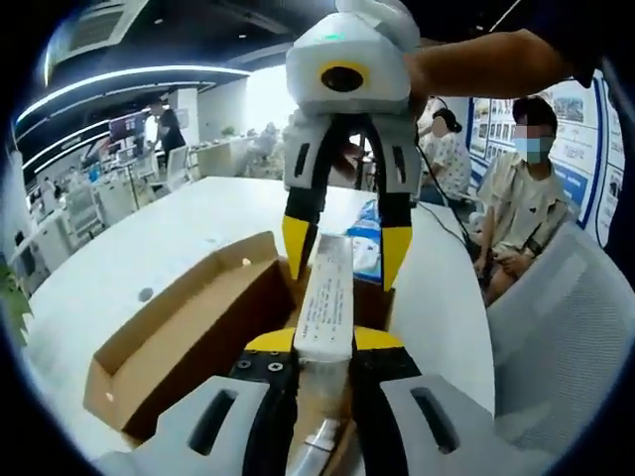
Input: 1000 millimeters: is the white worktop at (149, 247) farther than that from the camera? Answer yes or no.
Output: No.
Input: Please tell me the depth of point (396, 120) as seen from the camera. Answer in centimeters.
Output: It's about 12.6 centimeters away.
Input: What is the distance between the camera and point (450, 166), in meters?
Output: Point (450, 166) sits about 1.357 meters away.
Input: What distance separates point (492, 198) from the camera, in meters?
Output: 0.771 meters, roughly.
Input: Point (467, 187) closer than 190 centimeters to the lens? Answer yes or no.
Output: Yes.
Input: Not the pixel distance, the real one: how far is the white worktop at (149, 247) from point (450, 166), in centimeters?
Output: 182.5 centimeters or so.
